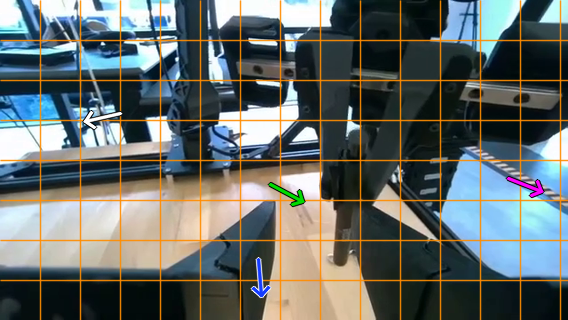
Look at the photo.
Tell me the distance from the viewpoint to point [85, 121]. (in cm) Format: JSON {"answer_cm": 210.8}
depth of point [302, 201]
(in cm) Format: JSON {"answer_cm": 49.7}
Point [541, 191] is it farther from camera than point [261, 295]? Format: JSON {"answer": true}
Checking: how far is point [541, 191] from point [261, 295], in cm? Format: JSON {"answer_cm": 253.7}
